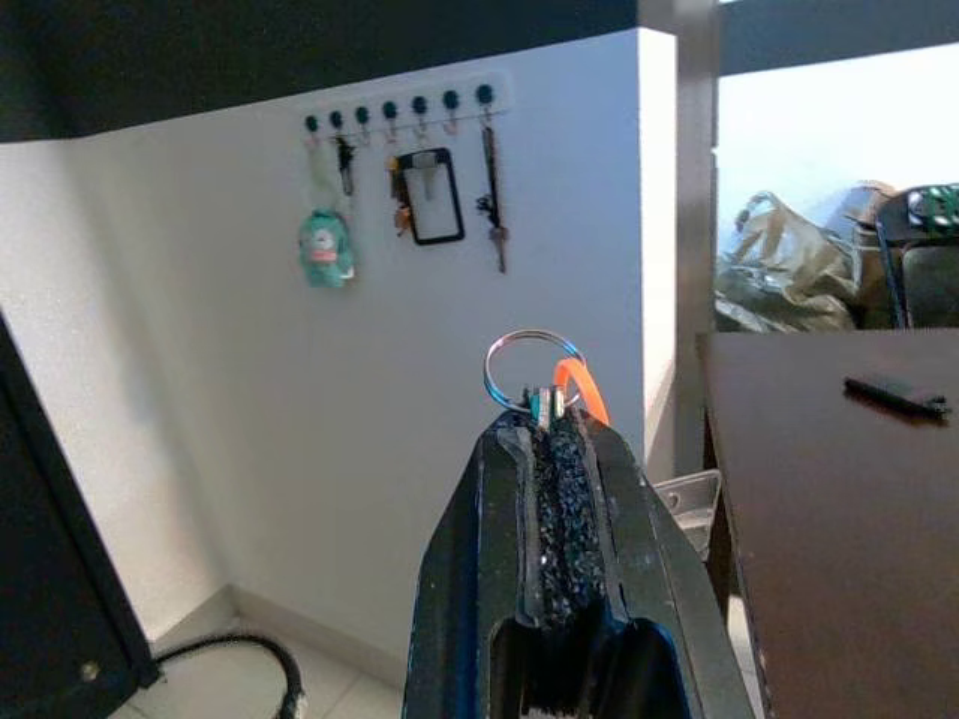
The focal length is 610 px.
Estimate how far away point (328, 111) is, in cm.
74.1
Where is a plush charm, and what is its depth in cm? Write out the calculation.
Position in the image: (324, 250)
Edges: (323, 211), (328, 284)
Size in pixels = sqrt((328 - 323)^2 + (284 - 211)^2) = 73 px
Real size: about 9.4 cm
Distance from the camera = focal length * real size / size in pixels = 610 * 9.4 / 73 = 78.5 cm
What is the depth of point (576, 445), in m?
0.088
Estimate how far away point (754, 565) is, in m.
0.481
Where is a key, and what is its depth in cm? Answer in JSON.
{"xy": [498, 232], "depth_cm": 67.2}
